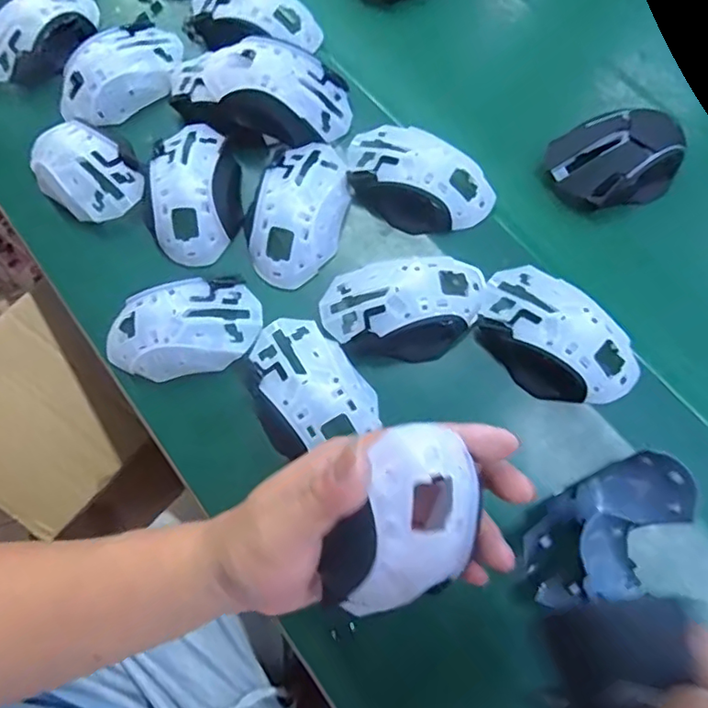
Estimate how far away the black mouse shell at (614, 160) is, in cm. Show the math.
Opposite edges: (543, 158), (683, 158)
Physical span ≈ 11.0 cm
Span in pixels = 683 − 543 = 140 px
Focal length ≈ 560 px
Depth = focal length × physical span / span in pixels = 560 × 11.0 / 140 = 44.0 cm
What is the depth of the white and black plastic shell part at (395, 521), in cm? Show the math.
Opposite edges: (452, 430), (355, 617)
Physical span ≈ 9.5 cm
Span in pixels = √((452 − 355)² + (617 − 430)²) = 211 px
Depth = focal length × physical span / span in pixels = 560 × 9.5 / 211 = 25.2 cm
